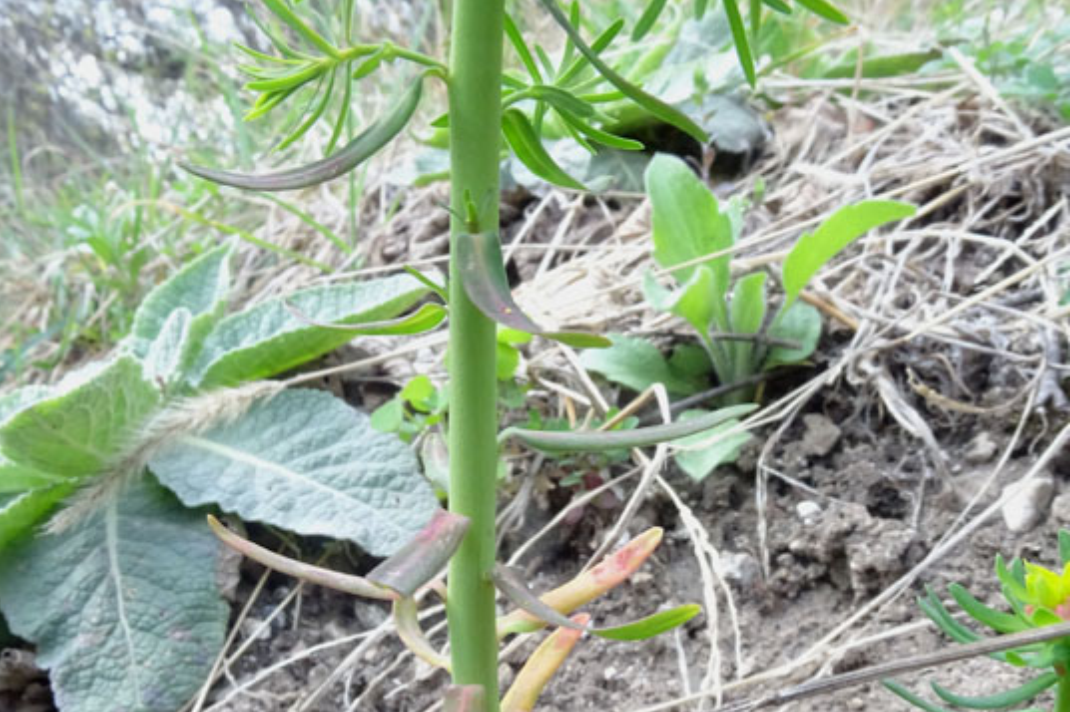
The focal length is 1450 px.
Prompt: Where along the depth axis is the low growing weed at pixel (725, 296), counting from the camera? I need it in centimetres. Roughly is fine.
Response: Estimated at 37 cm.

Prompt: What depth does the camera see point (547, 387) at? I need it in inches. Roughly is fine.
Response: Close to 15 in.

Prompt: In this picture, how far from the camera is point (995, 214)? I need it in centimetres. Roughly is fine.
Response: About 38 cm.

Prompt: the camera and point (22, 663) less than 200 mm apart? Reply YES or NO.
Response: NO

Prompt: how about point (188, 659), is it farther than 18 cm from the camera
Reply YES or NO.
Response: YES

